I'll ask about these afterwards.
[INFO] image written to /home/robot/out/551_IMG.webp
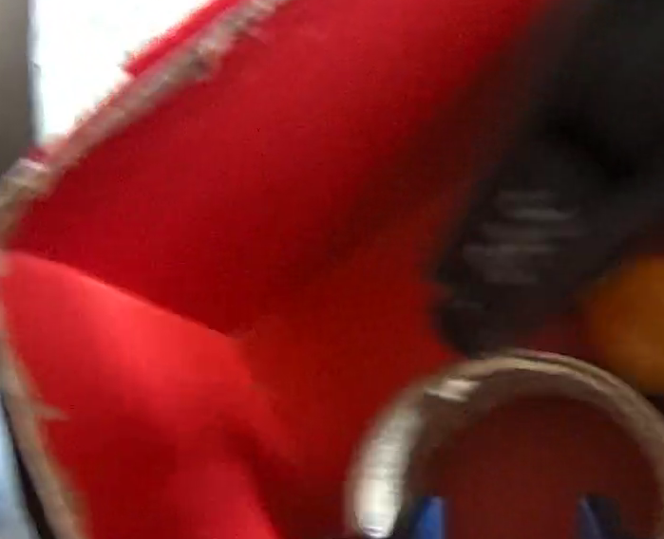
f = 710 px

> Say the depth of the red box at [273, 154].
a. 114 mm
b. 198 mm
b
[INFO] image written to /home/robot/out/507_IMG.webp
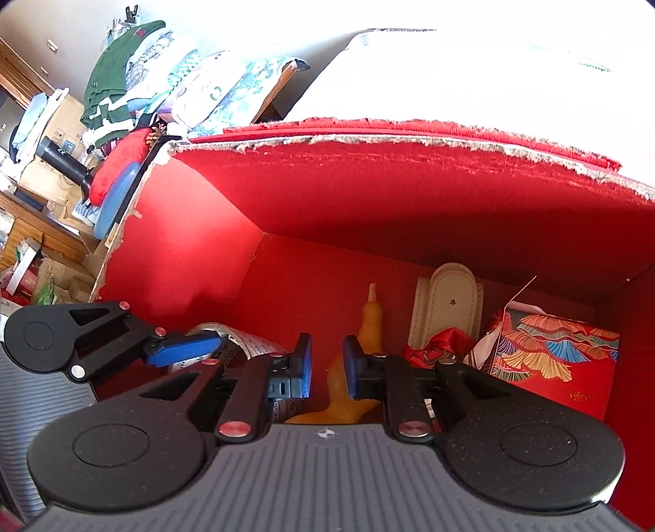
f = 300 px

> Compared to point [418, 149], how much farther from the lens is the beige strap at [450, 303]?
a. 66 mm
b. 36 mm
a
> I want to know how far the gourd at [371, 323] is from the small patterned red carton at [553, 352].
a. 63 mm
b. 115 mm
b
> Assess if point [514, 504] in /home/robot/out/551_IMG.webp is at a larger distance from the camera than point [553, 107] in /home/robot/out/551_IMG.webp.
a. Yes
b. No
a
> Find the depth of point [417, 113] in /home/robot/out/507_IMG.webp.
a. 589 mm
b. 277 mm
b
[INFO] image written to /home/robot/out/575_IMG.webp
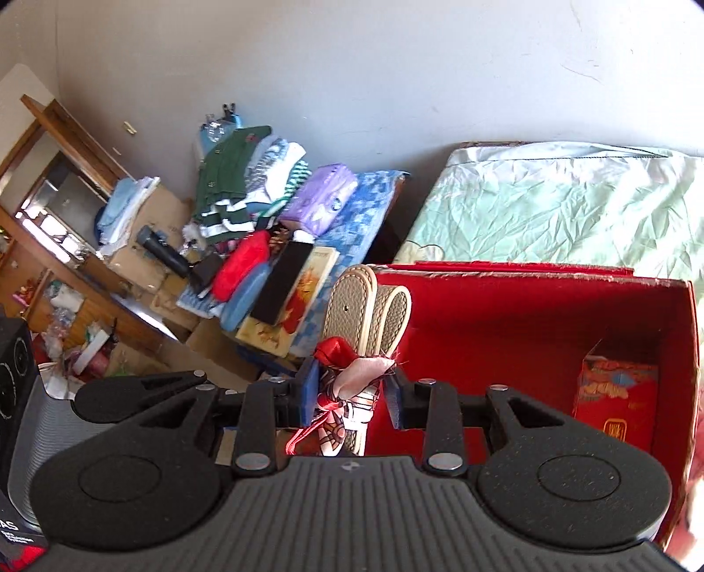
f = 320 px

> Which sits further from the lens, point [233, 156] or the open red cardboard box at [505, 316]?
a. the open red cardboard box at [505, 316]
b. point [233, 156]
b
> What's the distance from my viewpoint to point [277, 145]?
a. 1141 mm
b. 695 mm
b
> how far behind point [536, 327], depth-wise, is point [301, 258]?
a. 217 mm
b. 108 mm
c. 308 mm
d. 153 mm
c
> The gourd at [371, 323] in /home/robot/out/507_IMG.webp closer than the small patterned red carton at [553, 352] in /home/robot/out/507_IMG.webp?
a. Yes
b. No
b
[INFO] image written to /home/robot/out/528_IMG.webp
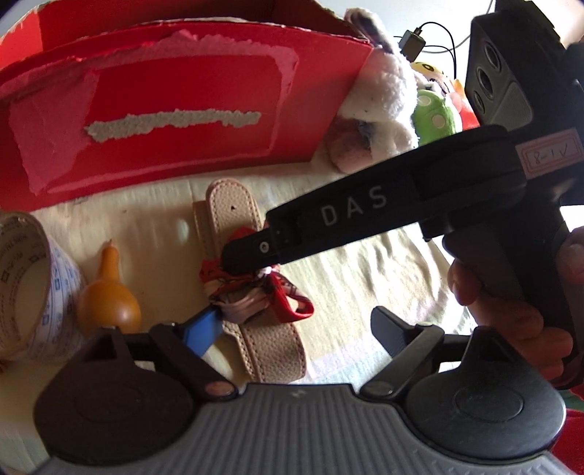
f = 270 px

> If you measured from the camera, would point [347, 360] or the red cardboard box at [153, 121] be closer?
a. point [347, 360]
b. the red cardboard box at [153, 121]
b
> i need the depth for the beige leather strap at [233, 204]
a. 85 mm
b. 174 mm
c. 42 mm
b
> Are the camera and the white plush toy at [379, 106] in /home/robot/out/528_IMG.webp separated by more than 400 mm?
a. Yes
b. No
b
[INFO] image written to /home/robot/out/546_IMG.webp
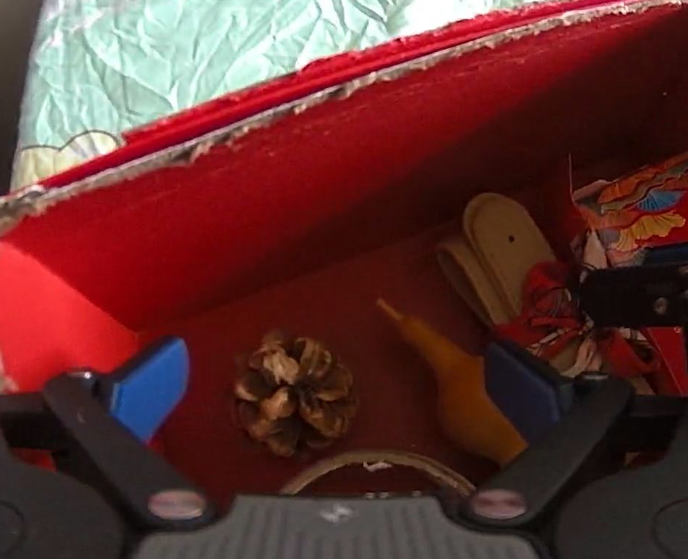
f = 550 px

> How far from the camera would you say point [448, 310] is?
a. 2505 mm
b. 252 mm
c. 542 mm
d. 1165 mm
b
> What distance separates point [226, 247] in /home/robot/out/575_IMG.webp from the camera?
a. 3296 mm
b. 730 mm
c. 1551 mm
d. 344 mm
b
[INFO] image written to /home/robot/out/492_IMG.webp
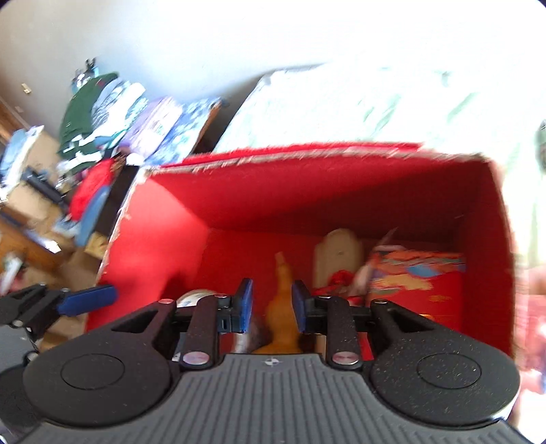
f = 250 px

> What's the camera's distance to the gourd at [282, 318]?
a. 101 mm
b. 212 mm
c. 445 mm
b
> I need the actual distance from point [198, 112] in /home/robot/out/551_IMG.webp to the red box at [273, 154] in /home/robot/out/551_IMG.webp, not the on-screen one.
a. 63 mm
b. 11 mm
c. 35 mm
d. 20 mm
c
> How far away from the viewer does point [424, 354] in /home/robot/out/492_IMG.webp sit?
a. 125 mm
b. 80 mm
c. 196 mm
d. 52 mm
d
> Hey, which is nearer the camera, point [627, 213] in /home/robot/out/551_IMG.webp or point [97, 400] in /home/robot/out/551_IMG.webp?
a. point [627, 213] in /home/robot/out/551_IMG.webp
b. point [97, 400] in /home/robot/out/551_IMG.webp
a
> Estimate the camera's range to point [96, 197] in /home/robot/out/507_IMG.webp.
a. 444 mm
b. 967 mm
a
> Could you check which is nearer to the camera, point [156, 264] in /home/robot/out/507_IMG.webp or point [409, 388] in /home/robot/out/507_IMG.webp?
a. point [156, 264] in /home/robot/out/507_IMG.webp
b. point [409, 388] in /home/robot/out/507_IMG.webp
b
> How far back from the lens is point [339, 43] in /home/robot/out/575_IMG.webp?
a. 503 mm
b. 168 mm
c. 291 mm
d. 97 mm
a
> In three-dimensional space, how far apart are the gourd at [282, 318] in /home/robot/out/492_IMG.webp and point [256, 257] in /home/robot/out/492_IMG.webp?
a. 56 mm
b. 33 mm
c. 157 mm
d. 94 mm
d
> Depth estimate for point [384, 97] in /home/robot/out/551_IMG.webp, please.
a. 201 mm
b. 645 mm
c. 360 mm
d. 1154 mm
a
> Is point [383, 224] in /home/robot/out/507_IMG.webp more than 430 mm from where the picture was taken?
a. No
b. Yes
a
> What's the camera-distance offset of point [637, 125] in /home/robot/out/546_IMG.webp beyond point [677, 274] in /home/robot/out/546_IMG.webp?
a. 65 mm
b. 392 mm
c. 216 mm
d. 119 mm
d
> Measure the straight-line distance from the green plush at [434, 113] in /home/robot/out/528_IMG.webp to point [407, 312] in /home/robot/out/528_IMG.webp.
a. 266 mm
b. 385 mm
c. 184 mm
c
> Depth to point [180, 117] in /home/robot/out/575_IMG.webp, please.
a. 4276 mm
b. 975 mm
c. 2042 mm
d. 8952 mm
b
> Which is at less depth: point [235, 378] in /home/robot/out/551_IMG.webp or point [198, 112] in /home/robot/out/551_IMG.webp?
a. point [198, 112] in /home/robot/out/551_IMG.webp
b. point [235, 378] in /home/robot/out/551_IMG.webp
a
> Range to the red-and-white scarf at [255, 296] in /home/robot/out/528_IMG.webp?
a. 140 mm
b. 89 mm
a
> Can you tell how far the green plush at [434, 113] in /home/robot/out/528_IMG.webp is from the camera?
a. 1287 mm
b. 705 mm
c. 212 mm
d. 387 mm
c
